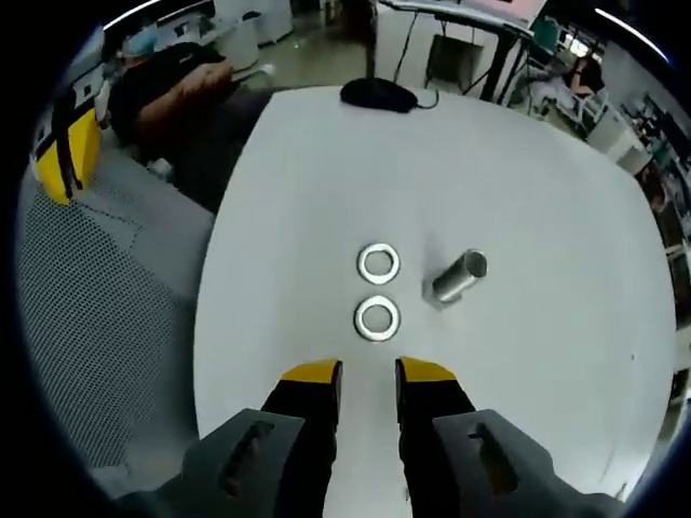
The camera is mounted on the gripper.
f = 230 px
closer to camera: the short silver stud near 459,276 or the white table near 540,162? short silver stud
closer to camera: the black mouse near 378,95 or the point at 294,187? point at 294,187
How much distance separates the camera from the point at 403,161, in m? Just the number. 0.235
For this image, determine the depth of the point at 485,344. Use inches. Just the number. 6.4
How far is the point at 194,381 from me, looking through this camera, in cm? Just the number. 14.8
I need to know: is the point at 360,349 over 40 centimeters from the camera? nope
